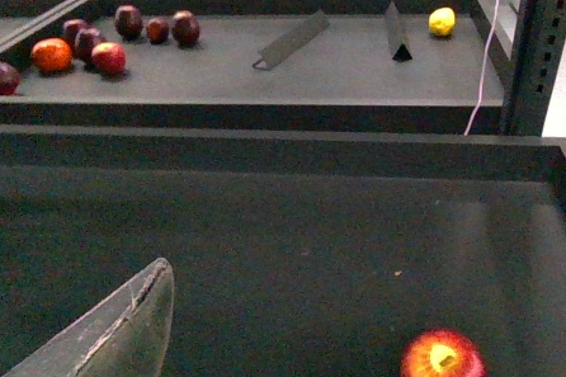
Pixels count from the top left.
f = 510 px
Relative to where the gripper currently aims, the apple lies 8.6 cm to the right and 32.2 cm down.
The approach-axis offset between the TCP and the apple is 22.5 cm.
